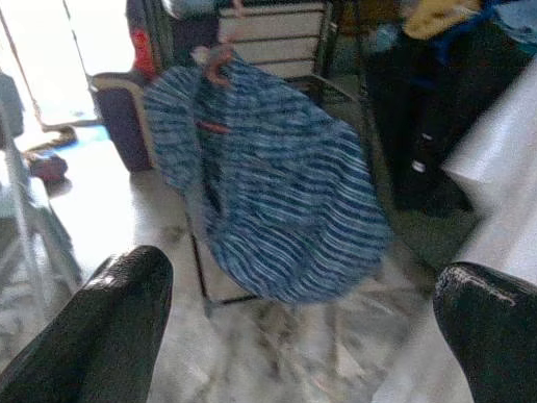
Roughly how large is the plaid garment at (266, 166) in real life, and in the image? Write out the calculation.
Real size ≈ 34.1 cm
Edges: (217, 86), (344, 291)
Apparent size = sqrt((344 - 217)^2 + (291 - 86)^2) = 241 px
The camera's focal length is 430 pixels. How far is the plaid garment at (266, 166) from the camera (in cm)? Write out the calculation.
Distance = focal length * real size / apparent size = 430 * 34.1 / 241 = 60.8 cm
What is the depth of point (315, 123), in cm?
53.5
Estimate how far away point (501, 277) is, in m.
0.089
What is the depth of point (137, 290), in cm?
7.9
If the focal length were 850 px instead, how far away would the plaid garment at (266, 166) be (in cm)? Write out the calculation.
Distance = focal length * real size / apparent size = 850 * 34.1 / 241 = 120.3 cm
